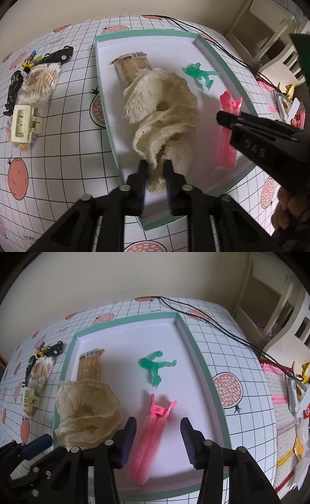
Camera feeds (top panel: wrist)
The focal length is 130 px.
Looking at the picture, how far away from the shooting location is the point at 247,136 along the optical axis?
0.068 metres

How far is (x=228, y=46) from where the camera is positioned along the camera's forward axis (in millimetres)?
309

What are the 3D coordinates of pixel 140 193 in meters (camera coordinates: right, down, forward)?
(-0.009, 0.043, 0.073)

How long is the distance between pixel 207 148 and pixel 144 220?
12.1cm

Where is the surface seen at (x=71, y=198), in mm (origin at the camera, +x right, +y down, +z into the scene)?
(-97, 83, 107)

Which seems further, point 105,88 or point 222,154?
point 105,88

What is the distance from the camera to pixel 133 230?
0.354 ft

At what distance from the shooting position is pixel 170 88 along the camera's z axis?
13.1cm

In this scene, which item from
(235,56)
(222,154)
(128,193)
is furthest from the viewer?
(235,56)

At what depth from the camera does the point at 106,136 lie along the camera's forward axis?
143mm

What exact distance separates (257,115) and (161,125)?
0.180 meters

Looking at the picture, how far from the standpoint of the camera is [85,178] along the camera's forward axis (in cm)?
12.1

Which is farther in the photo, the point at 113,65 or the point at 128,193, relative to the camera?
the point at 113,65

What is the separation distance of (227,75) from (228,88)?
0.025 metres

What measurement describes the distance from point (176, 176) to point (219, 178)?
9.8cm

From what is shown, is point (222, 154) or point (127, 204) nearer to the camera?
point (127, 204)

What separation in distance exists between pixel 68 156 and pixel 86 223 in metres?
0.107

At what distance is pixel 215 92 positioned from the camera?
0.659 feet

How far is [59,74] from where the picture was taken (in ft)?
0.537

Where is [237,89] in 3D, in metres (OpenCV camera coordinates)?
(0.154, -0.069, 0.195)

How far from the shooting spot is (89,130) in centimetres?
14.2

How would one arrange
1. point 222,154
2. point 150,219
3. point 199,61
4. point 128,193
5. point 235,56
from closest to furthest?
point 128,193 < point 150,219 < point 222,154 < point 199,61 < point 235,56

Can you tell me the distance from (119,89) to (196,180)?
0.514 feet
